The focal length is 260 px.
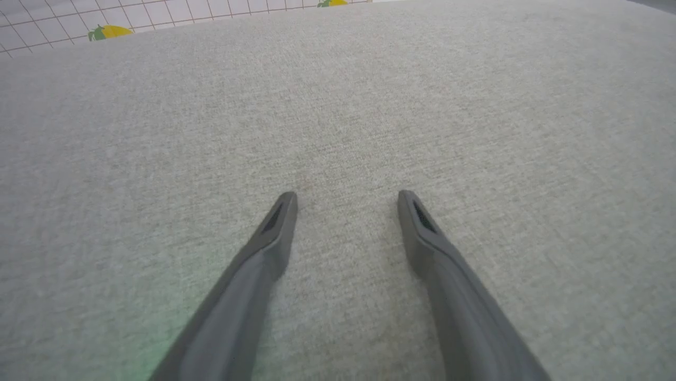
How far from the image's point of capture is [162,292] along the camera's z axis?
3.15 inches

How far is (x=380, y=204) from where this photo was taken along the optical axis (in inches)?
3.95

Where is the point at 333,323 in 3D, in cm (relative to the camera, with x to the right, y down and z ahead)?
(-0.1, 4.2, 7.6)

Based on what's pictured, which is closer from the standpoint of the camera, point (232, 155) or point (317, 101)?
point (232, 155)

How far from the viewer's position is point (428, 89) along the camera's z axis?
0.491 feet

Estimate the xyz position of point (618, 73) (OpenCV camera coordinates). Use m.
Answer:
(0.200, -0.076, 0.171)

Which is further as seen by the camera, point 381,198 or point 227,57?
point 227,57

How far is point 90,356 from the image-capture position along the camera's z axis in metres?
0.069

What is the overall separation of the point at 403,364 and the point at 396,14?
281 mm

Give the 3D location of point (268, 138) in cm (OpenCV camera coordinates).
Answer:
(-3.3, -2.0, 12.2)

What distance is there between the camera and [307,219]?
0.096 m

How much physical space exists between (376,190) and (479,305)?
55 millimetres

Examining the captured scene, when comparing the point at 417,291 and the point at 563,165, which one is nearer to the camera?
the point at 417,291

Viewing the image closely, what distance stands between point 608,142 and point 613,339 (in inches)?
3.99

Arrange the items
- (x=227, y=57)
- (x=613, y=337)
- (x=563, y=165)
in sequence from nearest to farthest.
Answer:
(x=613, y=337) < (x=563, y=165) < (x=227, y=57)

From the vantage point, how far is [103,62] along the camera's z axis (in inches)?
7.32

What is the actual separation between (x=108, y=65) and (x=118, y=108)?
76 mm

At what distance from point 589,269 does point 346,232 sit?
0.288 feet

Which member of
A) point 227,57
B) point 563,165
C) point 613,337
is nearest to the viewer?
point 613,337

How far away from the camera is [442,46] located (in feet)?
0.626

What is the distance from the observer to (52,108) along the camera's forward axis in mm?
145

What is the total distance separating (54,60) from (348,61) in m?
0.247

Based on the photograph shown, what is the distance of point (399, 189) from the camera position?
0.344 feet
